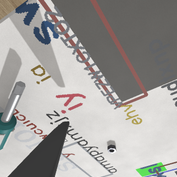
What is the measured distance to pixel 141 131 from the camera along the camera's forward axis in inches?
7.14

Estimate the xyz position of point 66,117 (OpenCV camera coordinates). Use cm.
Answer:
(-2.2, 3.1, 18.2)

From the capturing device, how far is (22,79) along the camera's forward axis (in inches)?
6.23

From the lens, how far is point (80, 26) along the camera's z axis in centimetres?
12.2

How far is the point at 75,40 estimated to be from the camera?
129mm

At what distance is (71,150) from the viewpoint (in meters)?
0.217

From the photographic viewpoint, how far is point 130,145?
0.653 ft

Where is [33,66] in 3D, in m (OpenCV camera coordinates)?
(-0.046, -0.019, 0.148)

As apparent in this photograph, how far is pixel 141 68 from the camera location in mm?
134

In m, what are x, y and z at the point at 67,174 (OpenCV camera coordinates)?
(-0.029, 0.127, 0.254)

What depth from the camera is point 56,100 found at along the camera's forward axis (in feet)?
0.553

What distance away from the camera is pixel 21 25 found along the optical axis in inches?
5.04
